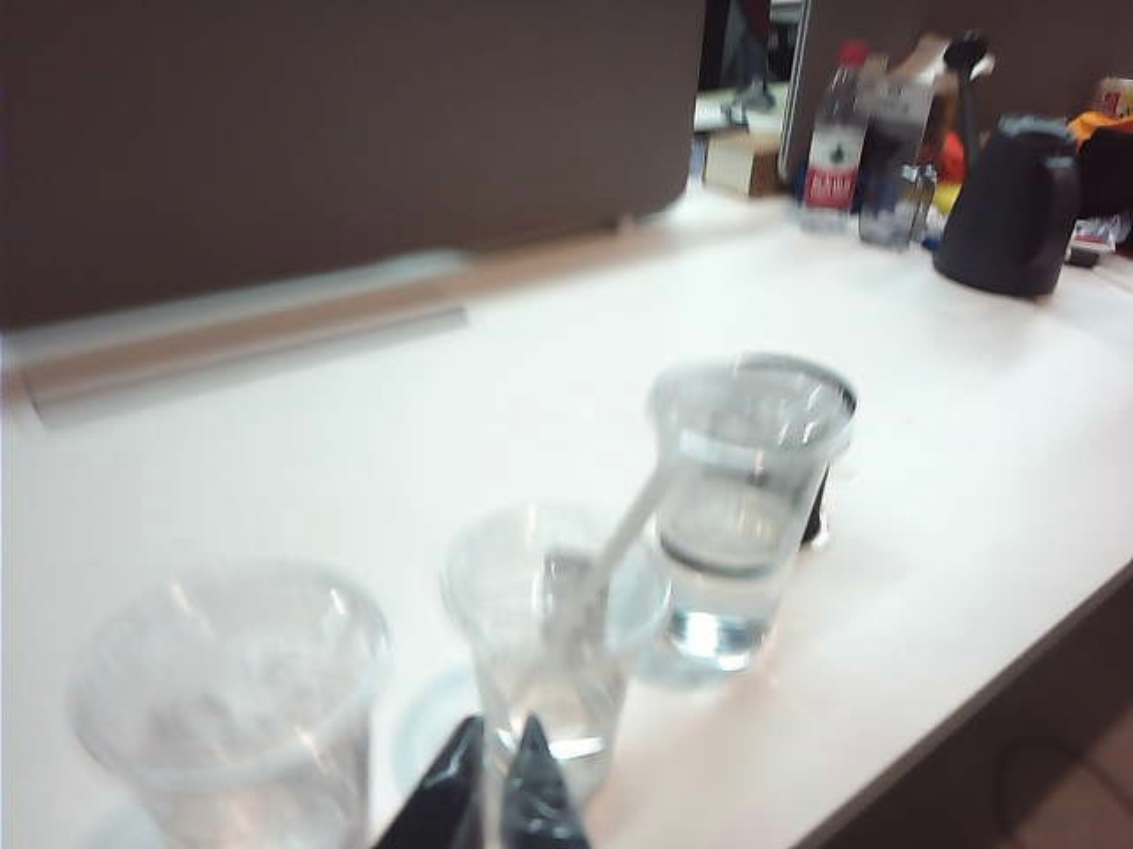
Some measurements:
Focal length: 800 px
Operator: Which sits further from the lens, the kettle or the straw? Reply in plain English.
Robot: The kettle is farther.
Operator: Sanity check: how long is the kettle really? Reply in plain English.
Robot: It's 19.2 cm long.
